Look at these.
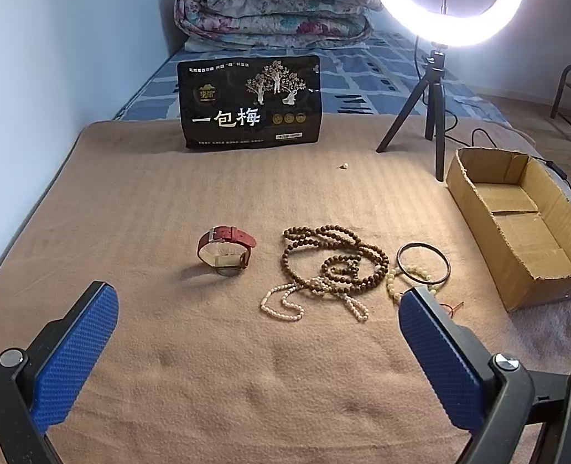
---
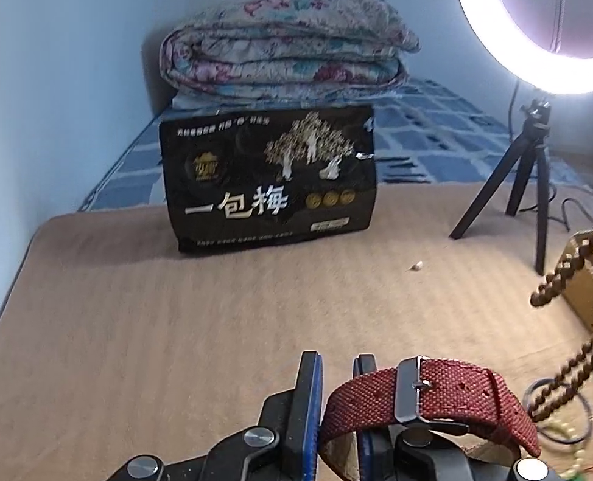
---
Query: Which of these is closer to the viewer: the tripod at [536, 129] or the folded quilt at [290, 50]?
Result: the tripod
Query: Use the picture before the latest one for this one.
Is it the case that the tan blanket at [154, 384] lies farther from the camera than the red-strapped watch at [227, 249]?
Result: no
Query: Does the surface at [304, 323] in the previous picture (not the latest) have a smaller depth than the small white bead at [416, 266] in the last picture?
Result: yes
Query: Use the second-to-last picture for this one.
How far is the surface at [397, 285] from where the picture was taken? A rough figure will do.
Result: approx. 362 mm
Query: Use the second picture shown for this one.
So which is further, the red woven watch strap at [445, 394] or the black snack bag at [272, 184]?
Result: the black snack bag
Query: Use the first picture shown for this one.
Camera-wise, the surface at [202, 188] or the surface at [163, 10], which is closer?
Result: the surface at [202, 188]
